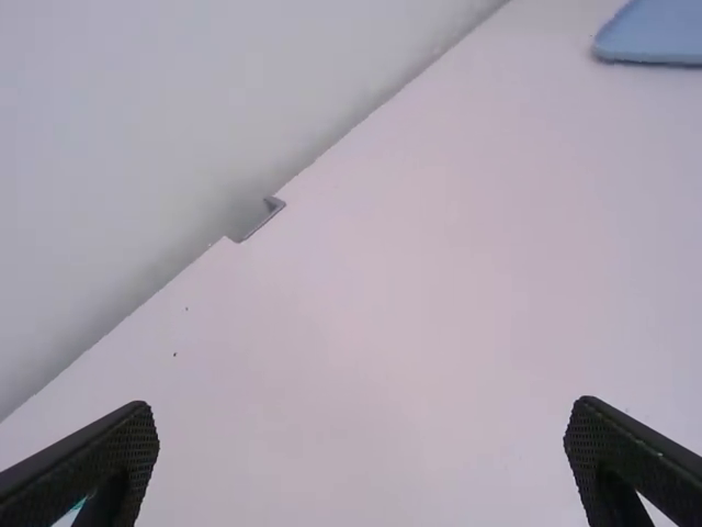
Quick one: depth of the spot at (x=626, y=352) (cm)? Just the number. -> 24.3
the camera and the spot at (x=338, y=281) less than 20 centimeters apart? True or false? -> false
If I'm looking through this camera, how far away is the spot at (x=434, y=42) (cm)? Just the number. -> 57.8
